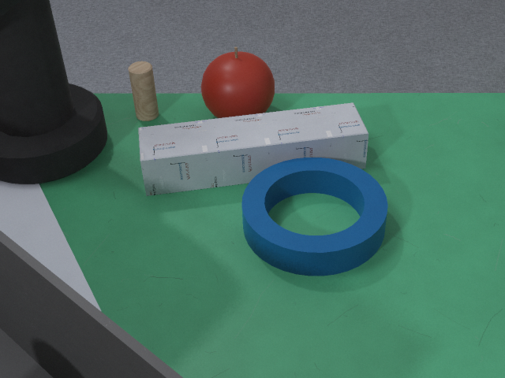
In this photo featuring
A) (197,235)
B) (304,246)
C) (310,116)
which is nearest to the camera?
(304,246)

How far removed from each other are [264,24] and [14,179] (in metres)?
1.88

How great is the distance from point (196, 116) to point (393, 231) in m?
0.23

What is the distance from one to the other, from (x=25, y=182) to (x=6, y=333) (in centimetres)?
16.1

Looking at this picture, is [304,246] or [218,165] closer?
[304,246]

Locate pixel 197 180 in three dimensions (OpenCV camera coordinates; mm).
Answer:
(-45, -7, 581)

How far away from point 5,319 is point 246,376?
159 mm

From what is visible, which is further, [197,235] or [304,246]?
[197,235]

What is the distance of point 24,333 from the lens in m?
0.44

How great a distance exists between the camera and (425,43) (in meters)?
2.23

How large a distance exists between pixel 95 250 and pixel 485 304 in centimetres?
28.6

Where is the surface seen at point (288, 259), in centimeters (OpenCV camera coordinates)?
(2.6, 5.1, 50.4)

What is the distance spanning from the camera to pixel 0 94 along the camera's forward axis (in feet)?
1.86

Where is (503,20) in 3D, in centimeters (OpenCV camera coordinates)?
(83.2, -56.0, 233.6)

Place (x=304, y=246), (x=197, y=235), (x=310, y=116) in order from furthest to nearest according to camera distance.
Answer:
(x=310, y=116) > (x=197, y=235) > (x=304, y=246)

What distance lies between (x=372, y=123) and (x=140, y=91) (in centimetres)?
21.7

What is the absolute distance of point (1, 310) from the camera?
0.45 m

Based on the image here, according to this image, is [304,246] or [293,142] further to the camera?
[293,142]

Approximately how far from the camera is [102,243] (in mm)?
542

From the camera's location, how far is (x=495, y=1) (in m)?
2.45

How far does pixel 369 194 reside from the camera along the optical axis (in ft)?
1.77

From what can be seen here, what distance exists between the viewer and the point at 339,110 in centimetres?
60.3

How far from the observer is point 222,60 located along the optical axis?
0.63 metres
